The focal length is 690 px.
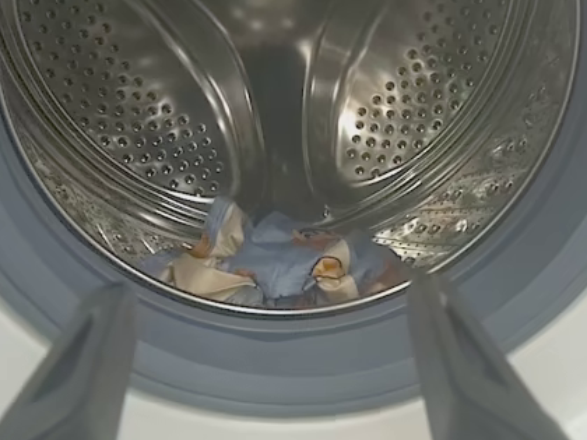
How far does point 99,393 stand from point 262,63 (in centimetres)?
56.4

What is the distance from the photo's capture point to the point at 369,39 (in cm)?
63.1

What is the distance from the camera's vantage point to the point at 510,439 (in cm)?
7.4

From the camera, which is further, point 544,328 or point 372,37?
point 372,37

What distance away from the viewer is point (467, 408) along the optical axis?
0.259 ft

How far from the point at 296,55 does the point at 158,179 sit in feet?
0.622

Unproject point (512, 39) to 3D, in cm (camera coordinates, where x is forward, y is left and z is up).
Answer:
(64.7, -20.9, 17.2)

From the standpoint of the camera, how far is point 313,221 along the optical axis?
2.310 feet

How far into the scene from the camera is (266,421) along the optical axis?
364 mm

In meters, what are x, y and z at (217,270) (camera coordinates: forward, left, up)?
(0.497, 0.055, -0.037)

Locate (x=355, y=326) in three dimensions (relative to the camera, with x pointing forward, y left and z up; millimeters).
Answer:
(409, -38, -64)

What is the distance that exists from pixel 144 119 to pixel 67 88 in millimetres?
77

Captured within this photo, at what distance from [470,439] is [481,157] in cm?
60.7

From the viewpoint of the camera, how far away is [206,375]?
34.6 cm

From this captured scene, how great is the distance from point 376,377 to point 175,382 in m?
0.104

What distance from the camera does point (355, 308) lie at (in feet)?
1.417

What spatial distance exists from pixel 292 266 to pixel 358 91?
24.3 cm

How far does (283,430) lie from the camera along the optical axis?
0.367m

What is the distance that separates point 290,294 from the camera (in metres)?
0.480
